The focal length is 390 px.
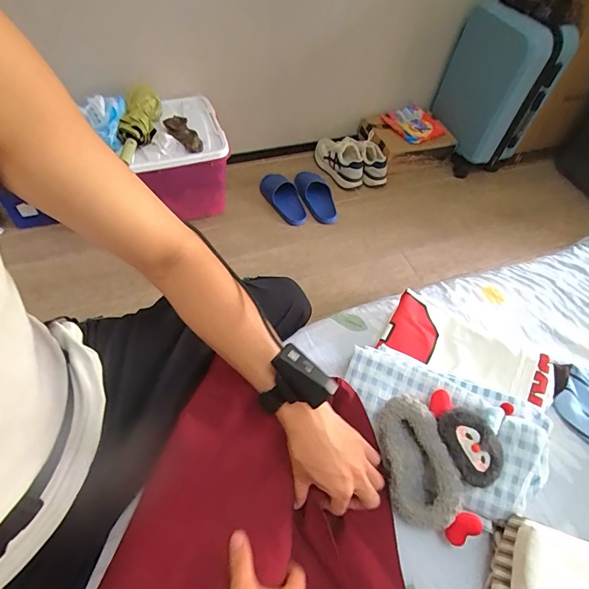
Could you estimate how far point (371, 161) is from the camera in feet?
4.891

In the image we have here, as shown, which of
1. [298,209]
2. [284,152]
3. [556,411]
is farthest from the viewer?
[284,152]

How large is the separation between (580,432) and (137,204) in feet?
2.252

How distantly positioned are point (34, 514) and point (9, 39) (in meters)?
0.409

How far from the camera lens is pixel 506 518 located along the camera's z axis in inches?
19.55

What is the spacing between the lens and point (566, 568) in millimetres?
435

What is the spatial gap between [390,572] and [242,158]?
4.910ft

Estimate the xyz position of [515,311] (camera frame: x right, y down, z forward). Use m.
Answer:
(0.407, 0.031, 0.727)

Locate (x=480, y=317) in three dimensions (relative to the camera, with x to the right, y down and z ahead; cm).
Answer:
(33.4, 4.2, 71.2)

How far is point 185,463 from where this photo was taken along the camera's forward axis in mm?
534

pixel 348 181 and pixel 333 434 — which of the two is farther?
pixel 348 181

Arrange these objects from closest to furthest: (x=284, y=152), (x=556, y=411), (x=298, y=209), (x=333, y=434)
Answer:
(x=333, y=434) < (x=556, y=411) < (x=298, y=209) < (x=284, y=152)

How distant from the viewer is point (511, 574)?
0.459 meters

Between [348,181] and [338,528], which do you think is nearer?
[338,528]

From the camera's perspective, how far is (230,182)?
1.497 m

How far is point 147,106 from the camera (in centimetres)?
116.2

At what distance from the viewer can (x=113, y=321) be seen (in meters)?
0.617

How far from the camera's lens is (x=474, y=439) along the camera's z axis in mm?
480

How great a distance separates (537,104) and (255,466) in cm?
137.2

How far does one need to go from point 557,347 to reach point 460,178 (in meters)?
1.058

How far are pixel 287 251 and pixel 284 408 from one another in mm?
947

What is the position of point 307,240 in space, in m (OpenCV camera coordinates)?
(0.046, -0.188, 1.364)

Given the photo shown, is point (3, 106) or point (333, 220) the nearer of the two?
point (3, 106)
